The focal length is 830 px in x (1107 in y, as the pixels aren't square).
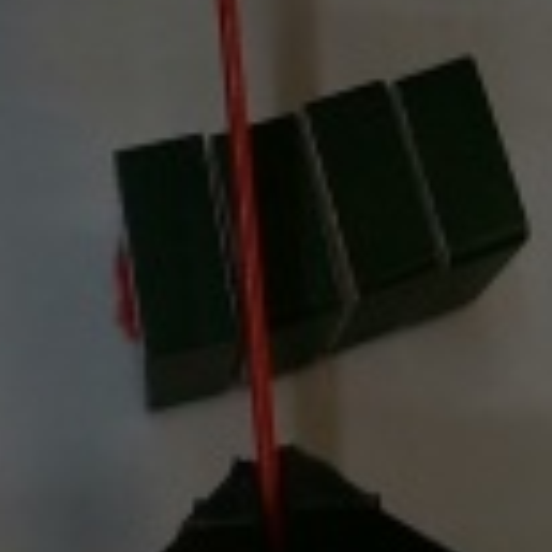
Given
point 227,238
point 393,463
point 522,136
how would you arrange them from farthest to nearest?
1. point 522,136
2. point 393,463
3. point 227,238

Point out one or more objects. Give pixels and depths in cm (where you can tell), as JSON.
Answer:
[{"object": "knife", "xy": [233, 66]}, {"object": "roll", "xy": [313, 222], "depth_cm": 17.8}]

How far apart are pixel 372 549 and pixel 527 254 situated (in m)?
0.133

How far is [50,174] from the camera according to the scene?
20.9 centimetres

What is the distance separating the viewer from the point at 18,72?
215 millimetres

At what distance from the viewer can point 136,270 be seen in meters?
0.173

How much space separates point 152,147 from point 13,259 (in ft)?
0.155

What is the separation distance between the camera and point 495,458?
0.201 meters

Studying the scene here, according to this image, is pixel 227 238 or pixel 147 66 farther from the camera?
pixel 147 66

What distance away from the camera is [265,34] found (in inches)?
8.88

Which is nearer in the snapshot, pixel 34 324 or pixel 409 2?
pixel 34 324

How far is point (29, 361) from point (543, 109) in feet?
0.473

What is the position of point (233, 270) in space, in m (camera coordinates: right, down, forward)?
(-0.009, -0.001, 0.174)

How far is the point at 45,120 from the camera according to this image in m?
0.213

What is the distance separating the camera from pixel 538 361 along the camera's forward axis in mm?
209

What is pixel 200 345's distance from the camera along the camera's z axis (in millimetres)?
170

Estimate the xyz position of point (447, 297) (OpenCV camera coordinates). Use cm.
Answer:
(4.0, 0.4, 19.4)
